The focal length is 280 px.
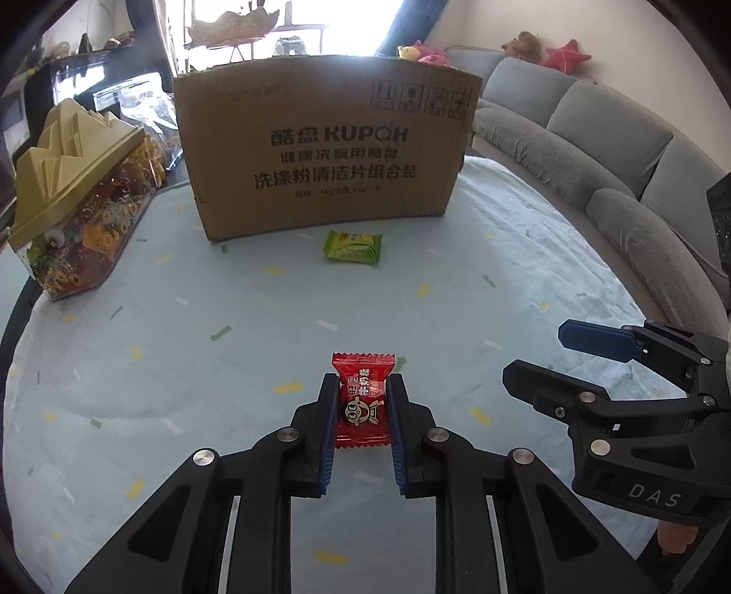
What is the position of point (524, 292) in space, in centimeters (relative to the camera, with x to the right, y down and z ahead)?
(13.8, -1.6, 21.0)

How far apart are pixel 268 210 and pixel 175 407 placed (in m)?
0.164

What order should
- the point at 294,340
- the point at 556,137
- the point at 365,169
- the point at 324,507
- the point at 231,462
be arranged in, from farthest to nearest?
the point at 556,137 > the point at 365,169 > the point at 294,340 > the point at 324,507 > the point at 231,462

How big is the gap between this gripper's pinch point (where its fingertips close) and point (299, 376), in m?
0.042

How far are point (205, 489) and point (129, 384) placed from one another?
5.49 inches

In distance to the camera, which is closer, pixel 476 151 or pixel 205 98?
pixel 205 98

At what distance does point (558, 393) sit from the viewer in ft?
0.307

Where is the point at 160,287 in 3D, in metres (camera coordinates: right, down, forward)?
(-0.164, -0.019, 0.185)

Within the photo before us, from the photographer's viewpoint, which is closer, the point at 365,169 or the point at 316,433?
the point at 316,433

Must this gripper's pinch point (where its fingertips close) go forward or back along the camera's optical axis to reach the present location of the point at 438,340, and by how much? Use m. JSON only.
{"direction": "forward", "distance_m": 0.045}

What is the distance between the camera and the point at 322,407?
0.097 metres

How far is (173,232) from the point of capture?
0.229m

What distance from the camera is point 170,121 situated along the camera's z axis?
0.343 meters

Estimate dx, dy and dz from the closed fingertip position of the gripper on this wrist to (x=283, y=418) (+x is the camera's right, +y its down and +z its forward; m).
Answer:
(-0.041, 0.022, 0.007)

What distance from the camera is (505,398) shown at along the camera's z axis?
151 mm

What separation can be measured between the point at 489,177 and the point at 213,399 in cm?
42.8

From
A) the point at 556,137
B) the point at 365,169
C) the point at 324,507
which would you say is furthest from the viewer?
the point at 556,137

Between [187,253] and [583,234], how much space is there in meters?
1.035

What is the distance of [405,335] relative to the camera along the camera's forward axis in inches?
6.94

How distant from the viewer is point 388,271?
0.694 ft

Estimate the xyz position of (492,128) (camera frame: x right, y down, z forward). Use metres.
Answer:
(0.540, -0.756, 0.893)

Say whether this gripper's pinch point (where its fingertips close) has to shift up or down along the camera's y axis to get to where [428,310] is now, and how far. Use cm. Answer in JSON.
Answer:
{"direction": "up", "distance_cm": 3.5}

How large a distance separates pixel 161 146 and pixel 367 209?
15.77 inches

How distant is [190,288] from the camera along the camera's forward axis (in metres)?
0.187

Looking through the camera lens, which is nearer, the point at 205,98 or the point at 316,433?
the point at 316,433

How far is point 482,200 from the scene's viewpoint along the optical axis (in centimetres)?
30.6

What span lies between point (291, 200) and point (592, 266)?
0.338m
